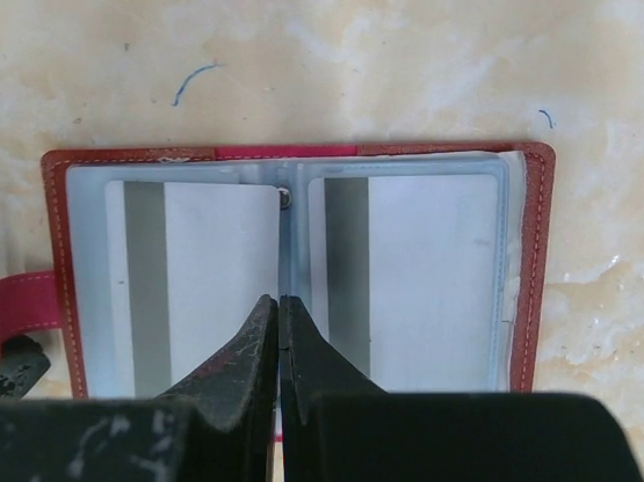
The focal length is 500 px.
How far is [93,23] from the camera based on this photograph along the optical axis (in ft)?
0.495

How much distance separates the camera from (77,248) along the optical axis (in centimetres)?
16.3

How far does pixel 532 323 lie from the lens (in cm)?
16.7

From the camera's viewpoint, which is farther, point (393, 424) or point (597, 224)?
point (597, 224)

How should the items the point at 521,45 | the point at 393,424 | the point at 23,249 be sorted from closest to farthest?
the point at 393,424, the point at 521,45, the point at 23,249

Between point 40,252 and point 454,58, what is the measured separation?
15.0 centimetres

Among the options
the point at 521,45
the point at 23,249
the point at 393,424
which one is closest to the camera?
the point at 393,424

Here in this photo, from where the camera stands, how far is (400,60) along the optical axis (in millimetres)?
150

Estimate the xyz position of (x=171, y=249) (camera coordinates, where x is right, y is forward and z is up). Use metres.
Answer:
(-0.048, 0.157, -0.003)

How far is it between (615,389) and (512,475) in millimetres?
169

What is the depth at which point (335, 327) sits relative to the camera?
0.162 metres

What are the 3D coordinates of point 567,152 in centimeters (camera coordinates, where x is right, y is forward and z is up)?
(7.4, 15.5, 2.7)

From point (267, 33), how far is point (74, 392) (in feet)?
0.466

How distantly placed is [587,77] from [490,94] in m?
0.028

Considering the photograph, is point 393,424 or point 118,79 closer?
point 393,424

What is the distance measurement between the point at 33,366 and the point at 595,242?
0.623 feet

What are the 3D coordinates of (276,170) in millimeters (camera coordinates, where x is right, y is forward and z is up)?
(-14, 155, 22)

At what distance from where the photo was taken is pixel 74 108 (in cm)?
15.7

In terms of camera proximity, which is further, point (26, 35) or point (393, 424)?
point (26, 35)

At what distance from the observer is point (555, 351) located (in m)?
0.170

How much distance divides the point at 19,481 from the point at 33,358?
161mm

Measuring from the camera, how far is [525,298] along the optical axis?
164mm

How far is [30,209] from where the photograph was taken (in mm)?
166
